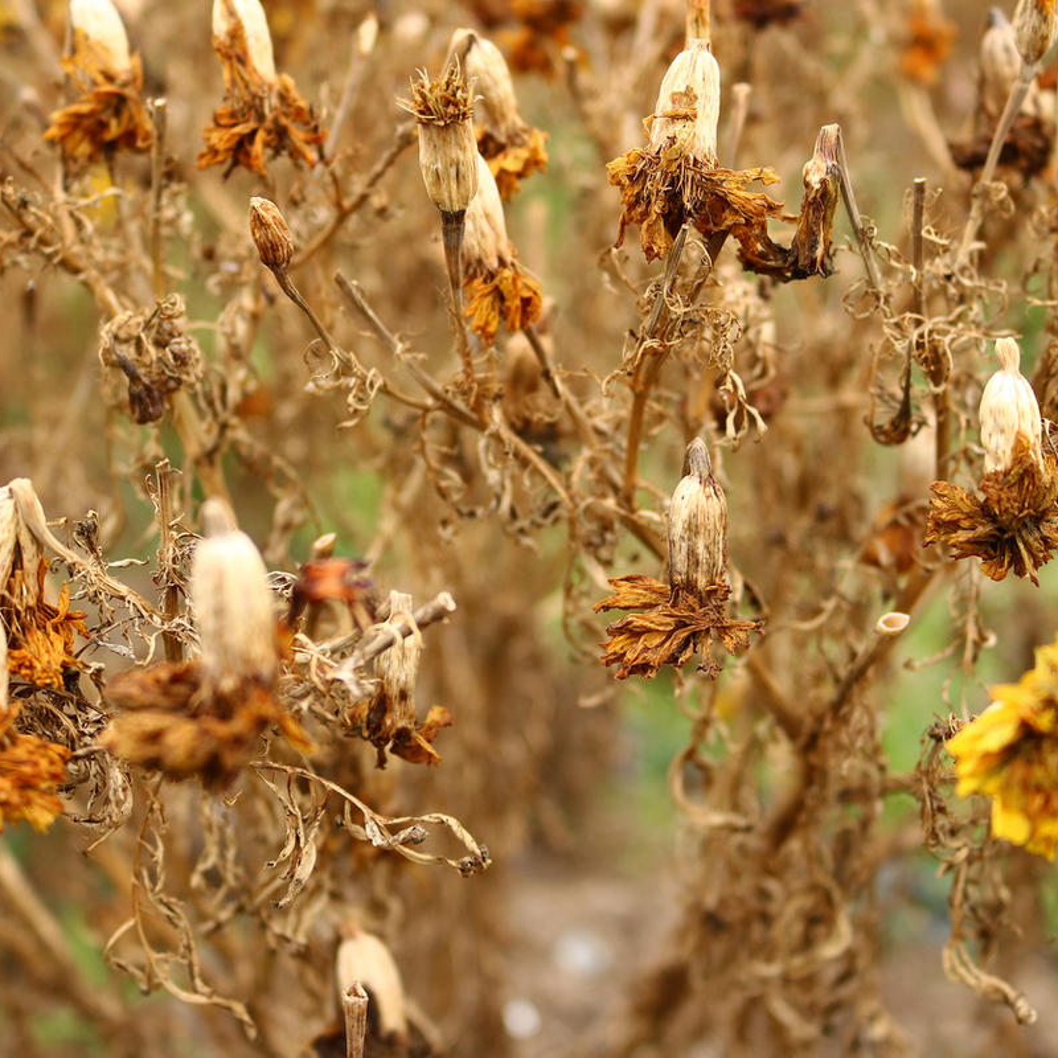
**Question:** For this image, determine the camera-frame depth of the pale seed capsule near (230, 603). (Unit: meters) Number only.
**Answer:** 0.29

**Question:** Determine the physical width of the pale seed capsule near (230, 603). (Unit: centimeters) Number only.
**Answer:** 1

